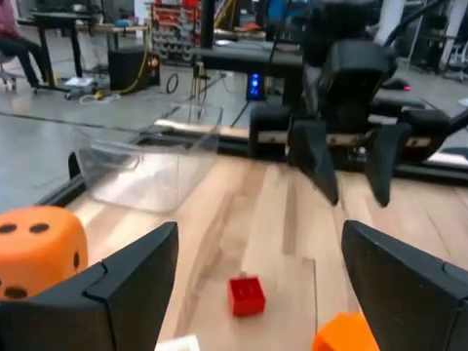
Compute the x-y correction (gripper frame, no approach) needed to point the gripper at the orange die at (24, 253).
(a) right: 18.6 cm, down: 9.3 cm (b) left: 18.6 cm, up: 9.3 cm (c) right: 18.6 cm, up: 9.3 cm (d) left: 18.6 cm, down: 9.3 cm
d
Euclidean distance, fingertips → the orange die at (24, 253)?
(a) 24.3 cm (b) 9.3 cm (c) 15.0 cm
a
